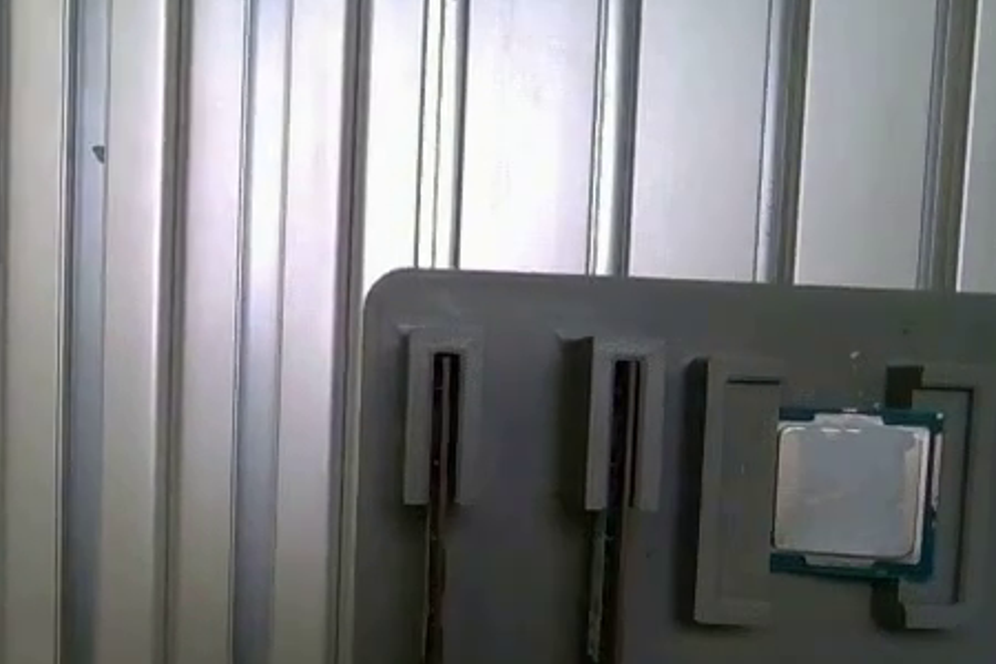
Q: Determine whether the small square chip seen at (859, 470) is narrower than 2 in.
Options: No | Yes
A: Yes
